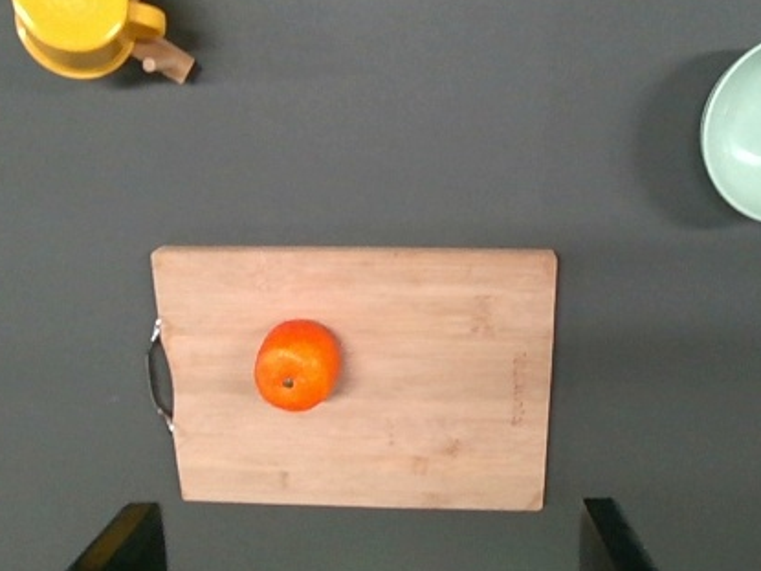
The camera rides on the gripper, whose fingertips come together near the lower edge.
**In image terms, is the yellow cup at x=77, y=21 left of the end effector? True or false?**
true

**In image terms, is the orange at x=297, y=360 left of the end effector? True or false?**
true

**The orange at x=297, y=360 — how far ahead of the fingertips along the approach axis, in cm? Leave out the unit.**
38.1

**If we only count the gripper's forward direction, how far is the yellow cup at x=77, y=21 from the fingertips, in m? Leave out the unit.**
0.297

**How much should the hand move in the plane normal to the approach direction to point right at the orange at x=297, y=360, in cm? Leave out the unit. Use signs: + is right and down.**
[-8.4, 3.5]

